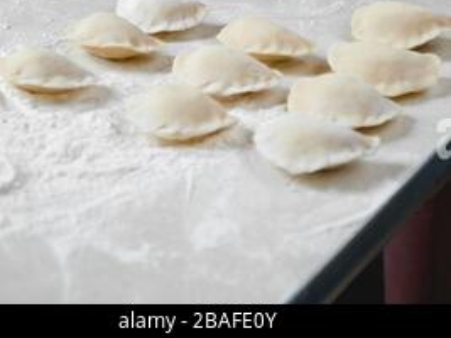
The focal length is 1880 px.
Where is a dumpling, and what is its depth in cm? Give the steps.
Location: (309, 144)
Endpoints: (255, 141), (375, 146)
Apparent size = sqrt((375 - 255)^2 + (146 - 141)^2) = 120 px
True size ≈ 8.5 cm
Distance = focal length * true size / apparent size = 1880 * 8.5 / 120 = 133.2 cm
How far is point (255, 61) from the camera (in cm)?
142.8
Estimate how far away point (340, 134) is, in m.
1.339
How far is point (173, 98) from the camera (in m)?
1.376
